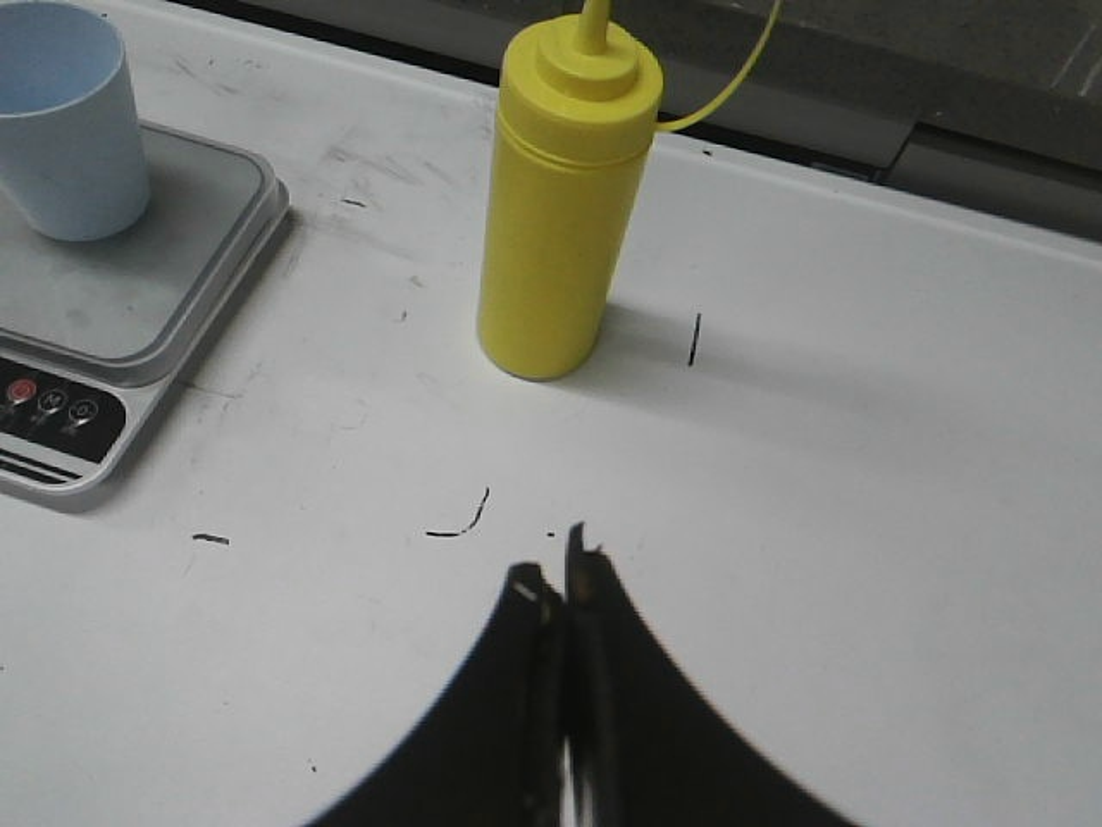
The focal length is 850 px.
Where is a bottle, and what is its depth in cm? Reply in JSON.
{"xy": [579, 95], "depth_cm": 30.6}
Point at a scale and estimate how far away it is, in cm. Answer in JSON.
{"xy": [105, 319], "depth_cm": 38.1}
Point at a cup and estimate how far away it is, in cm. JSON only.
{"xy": [74, 173], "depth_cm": 35.9}
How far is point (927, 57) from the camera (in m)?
0.477
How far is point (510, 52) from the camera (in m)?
0.317
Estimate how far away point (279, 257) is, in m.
0.461
